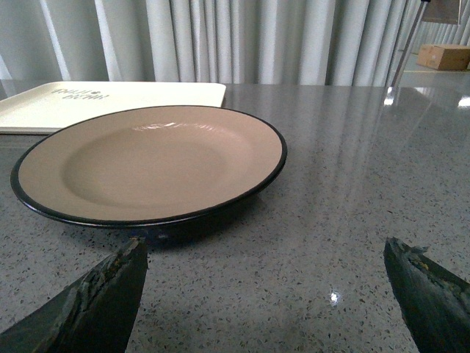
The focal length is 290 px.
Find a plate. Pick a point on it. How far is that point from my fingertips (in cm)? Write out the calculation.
Where the fingertips would meet: at (258, 245), depth ≈ 10.0 cm
Plate: at (147, 157), depth ≈ 30.6 cm
Forward = object depth − fingertip depth = 30.6 − 10.0 = 20.6 cm
Right of the fingertips ≈ -9.9 cm
Down from the fingertips ≈ -4.6 cm
Distance = √(forward² + right² + down²) = √(20.6² + (-9.9)² + (-4.6)²) = 23.3 cm
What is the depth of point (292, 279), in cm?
19.3
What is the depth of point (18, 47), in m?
0.683
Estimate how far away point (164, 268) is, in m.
0.200
